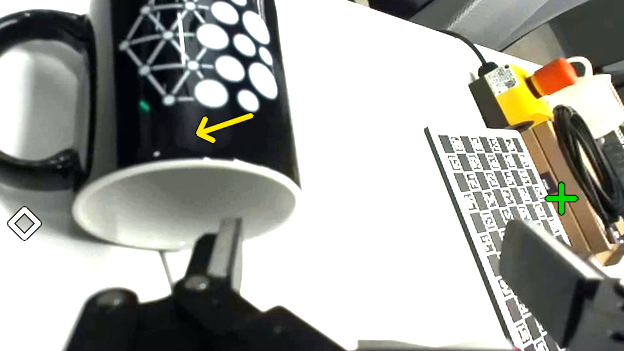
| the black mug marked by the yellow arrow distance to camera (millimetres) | 140 |
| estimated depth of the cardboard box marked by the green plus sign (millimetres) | 667 |
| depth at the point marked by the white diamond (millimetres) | 169 |
